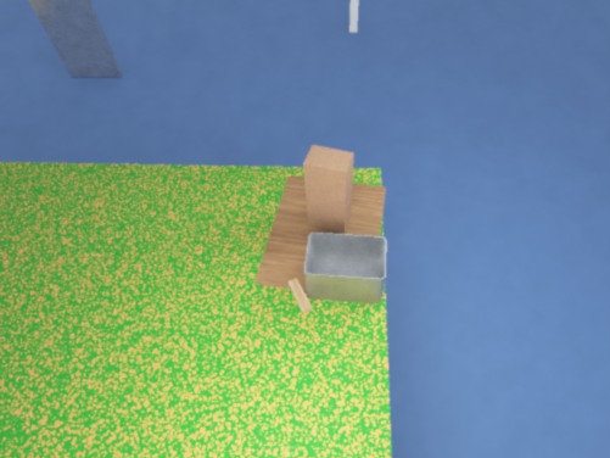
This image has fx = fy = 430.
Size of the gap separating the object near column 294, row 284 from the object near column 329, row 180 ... 0.185m
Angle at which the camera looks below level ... 53°
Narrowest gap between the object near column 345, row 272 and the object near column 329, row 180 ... 0.095m
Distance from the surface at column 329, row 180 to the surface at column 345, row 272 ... 0.247m
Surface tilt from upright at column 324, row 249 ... 0°
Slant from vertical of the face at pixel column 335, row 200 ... 0°
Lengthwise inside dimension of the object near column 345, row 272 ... 0.186m
